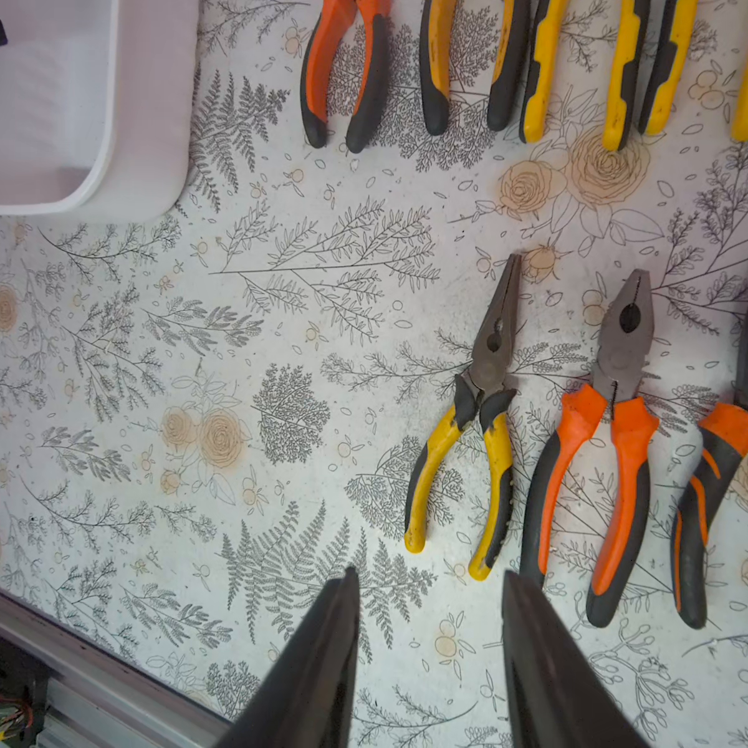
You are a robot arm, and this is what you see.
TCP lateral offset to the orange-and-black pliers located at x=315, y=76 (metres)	left 0.069
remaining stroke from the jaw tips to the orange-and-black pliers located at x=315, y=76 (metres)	0.239
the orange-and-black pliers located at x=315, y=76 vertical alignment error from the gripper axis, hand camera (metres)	up 0.121
